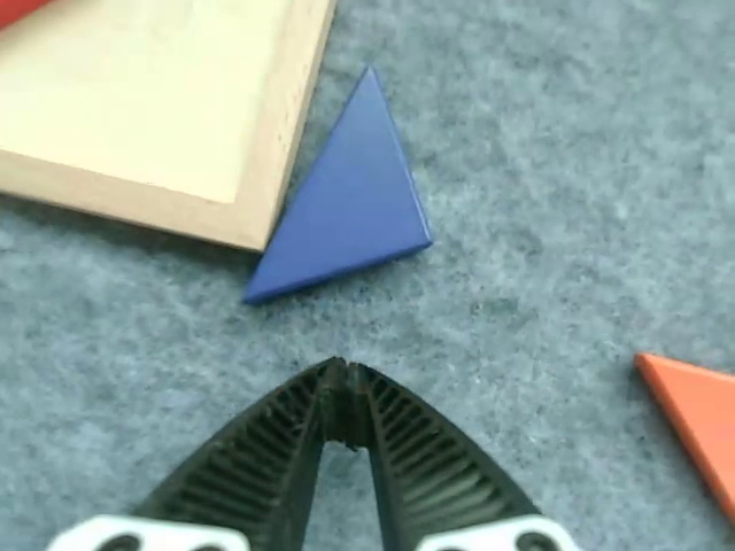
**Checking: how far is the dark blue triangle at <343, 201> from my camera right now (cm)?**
12.4 centimeters

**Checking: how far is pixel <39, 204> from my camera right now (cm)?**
13.1 centimeters

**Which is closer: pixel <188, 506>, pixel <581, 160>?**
pixel <188, 506>

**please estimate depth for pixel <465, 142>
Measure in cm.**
13.5 centimeters

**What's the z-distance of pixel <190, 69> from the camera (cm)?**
13.4 centimeters

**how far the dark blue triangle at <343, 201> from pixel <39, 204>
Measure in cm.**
7.8 centimeters

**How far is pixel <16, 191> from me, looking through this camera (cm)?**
12.3 centimeters

